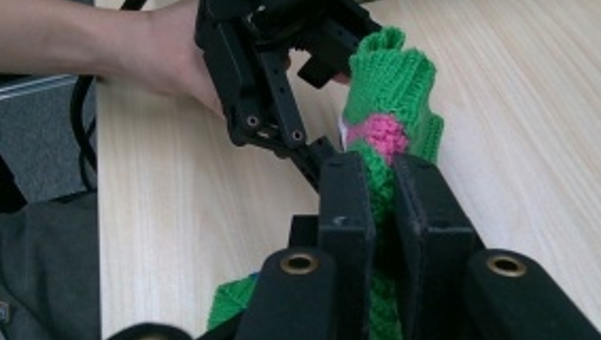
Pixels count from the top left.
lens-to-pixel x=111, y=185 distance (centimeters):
32.0
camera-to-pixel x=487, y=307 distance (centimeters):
6.1
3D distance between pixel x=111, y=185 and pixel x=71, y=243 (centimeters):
12.7
